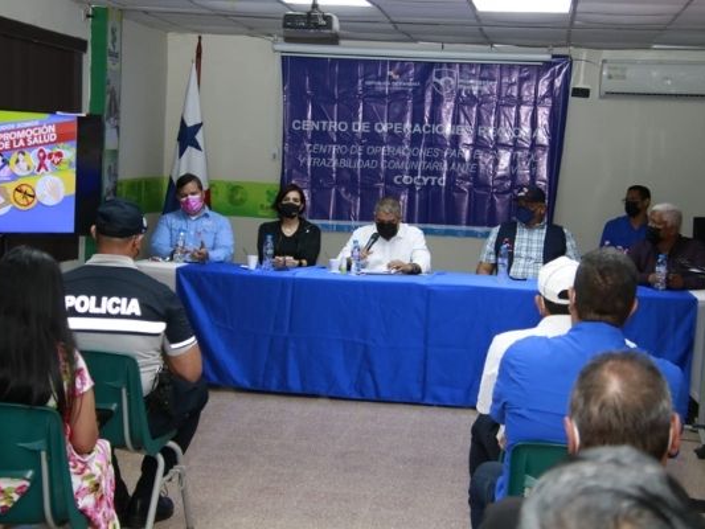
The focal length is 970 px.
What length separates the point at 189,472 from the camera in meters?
4.58

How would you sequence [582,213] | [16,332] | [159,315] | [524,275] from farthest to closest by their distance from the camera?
1. [582,213]
2. [524,275]
3. [159,315]
4. [16,332]

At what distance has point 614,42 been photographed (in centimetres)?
769

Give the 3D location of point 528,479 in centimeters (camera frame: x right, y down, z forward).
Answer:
(47, 57, 256)

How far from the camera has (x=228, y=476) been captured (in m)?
4.55

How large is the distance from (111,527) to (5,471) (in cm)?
40

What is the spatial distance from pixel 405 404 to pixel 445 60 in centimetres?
347

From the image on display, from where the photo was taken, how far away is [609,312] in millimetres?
2713

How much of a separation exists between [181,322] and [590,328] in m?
1.50

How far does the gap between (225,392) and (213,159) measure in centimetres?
321

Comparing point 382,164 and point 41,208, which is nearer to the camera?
point 41,208

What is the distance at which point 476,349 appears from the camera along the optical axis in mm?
5718

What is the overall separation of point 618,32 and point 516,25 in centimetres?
76

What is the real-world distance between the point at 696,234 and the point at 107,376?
5169mm

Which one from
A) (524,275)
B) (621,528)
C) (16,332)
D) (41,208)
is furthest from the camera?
(524,275)

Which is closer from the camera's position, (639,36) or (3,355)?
(3,355)

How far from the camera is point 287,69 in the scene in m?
8.45

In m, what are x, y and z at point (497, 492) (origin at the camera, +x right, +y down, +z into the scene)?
(0.42, 0.65, 2.77)

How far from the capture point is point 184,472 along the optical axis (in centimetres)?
376

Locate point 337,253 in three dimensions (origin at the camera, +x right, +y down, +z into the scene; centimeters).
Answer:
(-13, -10, 865)

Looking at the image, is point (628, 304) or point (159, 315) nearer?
point (628, 304)

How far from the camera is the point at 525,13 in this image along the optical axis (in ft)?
21.0

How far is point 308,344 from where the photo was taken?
590cm
